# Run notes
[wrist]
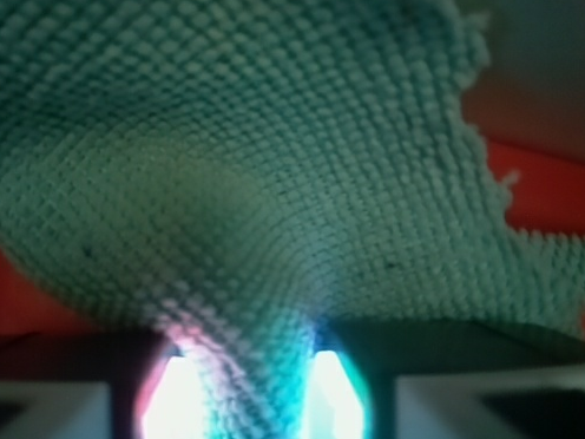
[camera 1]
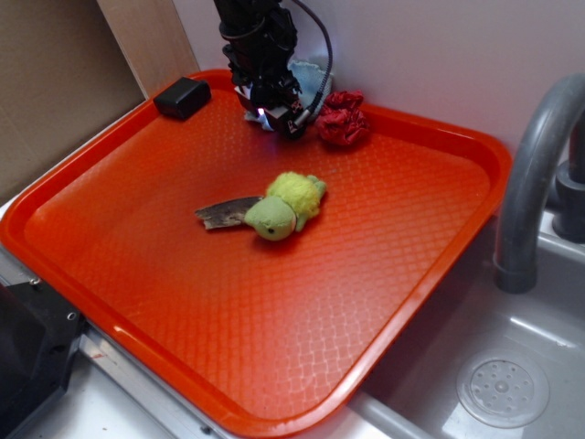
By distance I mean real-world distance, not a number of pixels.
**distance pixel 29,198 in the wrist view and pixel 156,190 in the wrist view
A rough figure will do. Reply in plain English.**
Straight line: 2 centimeters.

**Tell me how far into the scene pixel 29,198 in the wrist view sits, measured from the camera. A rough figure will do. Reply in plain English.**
Maybe 5 centimeters.

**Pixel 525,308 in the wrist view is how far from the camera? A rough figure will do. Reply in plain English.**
I'd estimate 7 centimeters.

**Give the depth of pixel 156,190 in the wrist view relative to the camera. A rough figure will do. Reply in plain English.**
About 6 centimeters from the camera.

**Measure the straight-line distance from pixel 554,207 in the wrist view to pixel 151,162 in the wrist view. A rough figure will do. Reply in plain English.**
That's roughly 7 centimeters.

